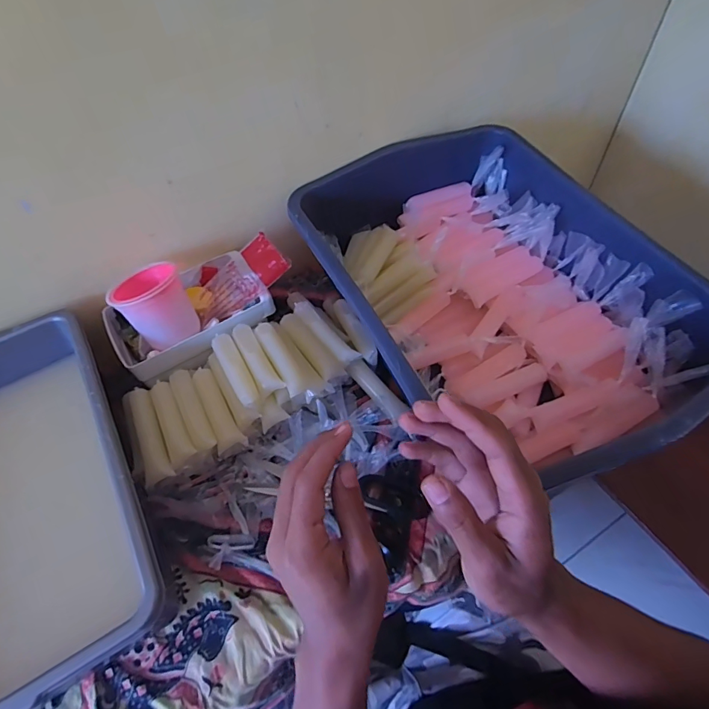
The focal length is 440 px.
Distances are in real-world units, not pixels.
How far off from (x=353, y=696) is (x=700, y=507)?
2.815 ft

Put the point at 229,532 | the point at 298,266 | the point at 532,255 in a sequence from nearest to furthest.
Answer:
the point at 229,532 → the point at 532,255 → the point at 298,266

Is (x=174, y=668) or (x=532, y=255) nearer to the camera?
(x=174, y=668)

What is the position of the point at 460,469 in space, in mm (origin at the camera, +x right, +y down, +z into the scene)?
(79, 85, 326)

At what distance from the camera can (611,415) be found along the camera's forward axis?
0.486m

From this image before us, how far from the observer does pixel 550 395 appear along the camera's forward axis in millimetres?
558

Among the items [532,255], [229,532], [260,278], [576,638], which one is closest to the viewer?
[576,638]

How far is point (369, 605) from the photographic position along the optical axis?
0.285 meters

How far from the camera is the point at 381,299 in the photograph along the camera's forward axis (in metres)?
0.590

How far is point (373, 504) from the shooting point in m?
0.493

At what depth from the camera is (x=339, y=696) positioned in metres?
0.288

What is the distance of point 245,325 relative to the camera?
553 mm

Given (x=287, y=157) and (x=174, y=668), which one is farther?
(x=287, y=157)

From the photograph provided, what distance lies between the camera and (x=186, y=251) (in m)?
0.584

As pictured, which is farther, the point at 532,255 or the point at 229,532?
the point at 532,255

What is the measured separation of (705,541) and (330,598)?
0.902 meters

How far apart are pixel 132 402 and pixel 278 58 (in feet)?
1.406

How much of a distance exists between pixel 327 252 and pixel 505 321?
253mm

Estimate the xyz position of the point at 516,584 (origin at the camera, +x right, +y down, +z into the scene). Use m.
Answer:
(0.100, 0.141, 0.271)

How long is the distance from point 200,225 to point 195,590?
435 mm

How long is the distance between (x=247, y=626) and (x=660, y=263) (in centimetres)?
59.7

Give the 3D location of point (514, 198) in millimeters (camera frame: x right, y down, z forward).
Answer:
(234, -227, 643)

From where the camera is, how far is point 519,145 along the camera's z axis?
0.633m
